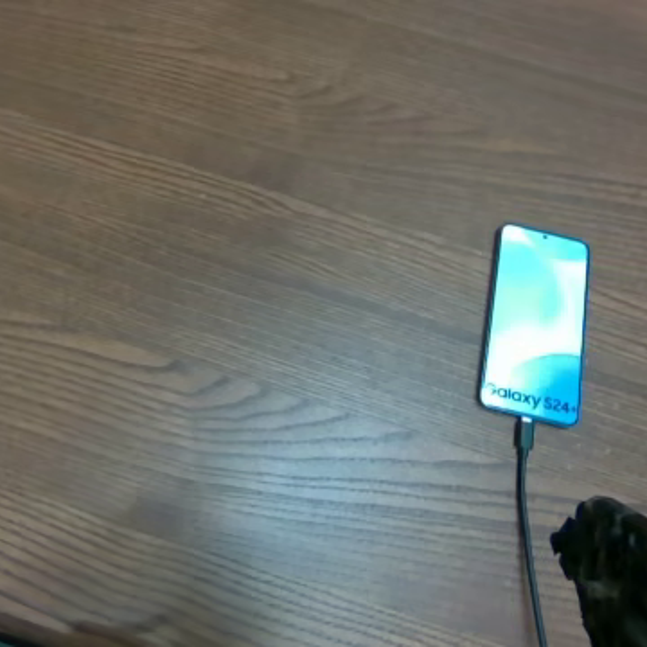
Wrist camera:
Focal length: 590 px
Would you say the phone is wider than 4 centimetres? yes
What is the distance between the camera and the phone, in centimeters? 45.9
